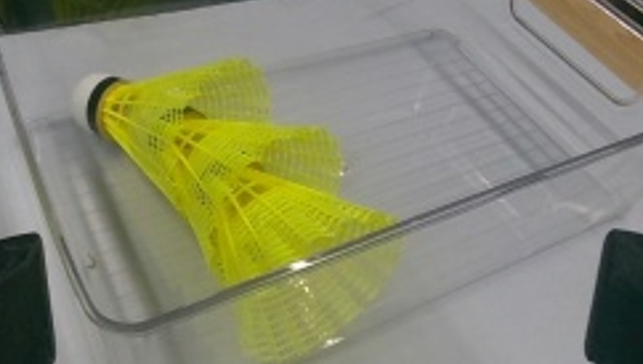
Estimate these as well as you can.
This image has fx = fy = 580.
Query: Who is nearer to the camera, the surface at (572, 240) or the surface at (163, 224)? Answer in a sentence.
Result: In the depth comparison of the surface at (572, 240) and the surface at (163, 224), the closer one is the surface at (163, 224).
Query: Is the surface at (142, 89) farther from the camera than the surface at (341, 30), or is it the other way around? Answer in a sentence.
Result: Comparing the surface at (341, 30) and the surface at (142, 89), the more distant object is the surface at (341, 30).
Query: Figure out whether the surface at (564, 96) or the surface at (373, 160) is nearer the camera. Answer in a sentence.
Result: Of the surface at (373, 160) and the surface at (564, 96), the shallower in depth is the surface at (373, 160).
